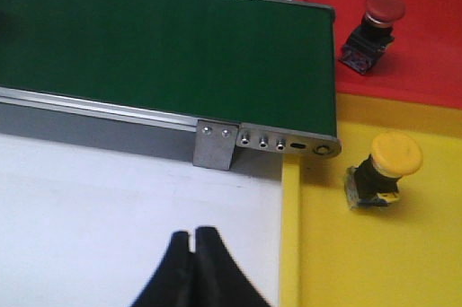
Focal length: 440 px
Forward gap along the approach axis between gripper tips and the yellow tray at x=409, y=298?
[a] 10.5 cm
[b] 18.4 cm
[b]
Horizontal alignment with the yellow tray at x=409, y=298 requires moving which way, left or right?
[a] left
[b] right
[b]
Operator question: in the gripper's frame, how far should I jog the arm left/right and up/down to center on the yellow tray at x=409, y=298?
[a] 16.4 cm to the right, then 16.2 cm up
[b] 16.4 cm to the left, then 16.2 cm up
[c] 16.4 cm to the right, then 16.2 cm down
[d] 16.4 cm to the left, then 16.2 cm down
[c]
